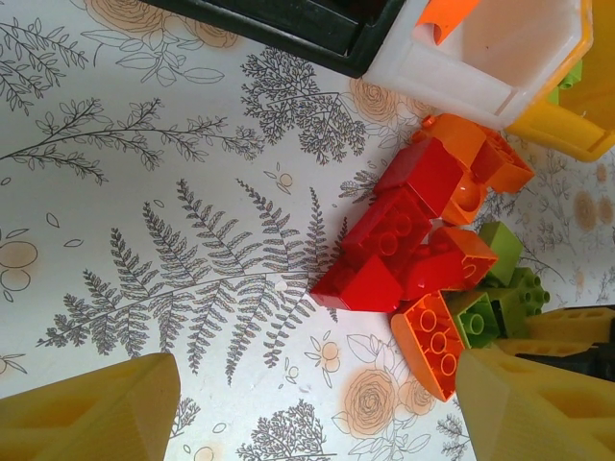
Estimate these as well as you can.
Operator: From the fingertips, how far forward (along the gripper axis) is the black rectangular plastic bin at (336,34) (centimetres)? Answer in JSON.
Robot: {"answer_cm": 14.0}
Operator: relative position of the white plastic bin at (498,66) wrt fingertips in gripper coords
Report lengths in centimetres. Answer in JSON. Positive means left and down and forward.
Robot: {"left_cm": -12.8, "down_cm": -6.2, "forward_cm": 21.3}
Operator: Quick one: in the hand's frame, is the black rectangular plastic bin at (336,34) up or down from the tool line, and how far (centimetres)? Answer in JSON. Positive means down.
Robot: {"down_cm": -7.9}
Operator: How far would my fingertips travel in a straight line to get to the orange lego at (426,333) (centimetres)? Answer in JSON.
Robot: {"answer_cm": 15.1}
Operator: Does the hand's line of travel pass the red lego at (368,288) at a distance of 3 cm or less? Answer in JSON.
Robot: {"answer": false}
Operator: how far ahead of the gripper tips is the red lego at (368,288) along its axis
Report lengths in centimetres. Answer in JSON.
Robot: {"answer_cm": 9.0}
